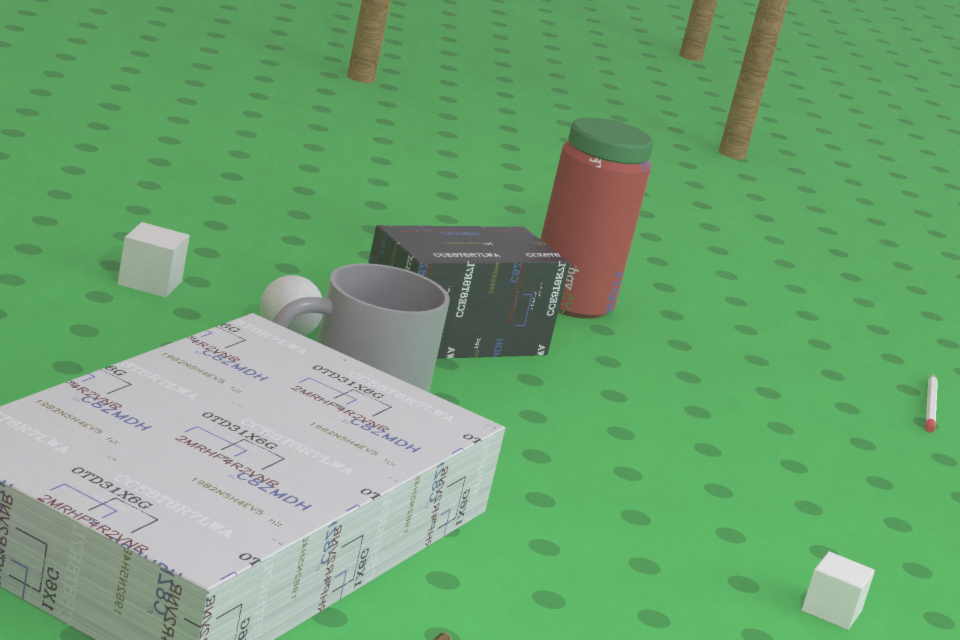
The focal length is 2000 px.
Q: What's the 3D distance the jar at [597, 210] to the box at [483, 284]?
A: 0.14 metres or so.
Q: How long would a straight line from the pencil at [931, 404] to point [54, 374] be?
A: It comes to 0.65 metres.
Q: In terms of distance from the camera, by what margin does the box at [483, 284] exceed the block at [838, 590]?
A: Roughly 0.23 metres farther from the camera.
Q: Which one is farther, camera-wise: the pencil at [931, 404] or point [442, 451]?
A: Looks like the pencil at [931, 404].
